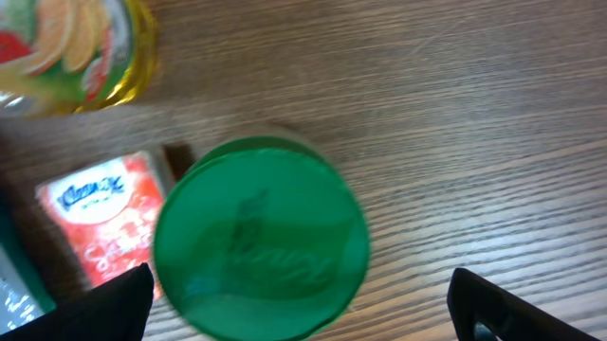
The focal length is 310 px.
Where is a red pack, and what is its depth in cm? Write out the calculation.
Location: (101, 202)
Edges: (66, 236), (165, 192)
Apparent size = √((165 − 66)² + (236 − 192)²) = 108 px
Actual size ≈ 5.0 cm
Depth = focal length × actual size ÷ apparent size = 310 × 5.0 ÷ 108 = 14.4 cm
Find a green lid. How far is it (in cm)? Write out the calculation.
Location: (262, 241)
Edges: (187, 320), (335, 172)
Apparent size = √((335 − 187)² + (320 − 172)²) = 209 px
Actual size ≈ 6.5 cm
Depth = focal length × actual size ÷ apparent size = 310 × 6.5 ÷ 209 = 9.6 cm
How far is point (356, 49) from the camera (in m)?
0.161
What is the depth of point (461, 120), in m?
0.174
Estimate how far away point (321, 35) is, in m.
0.158
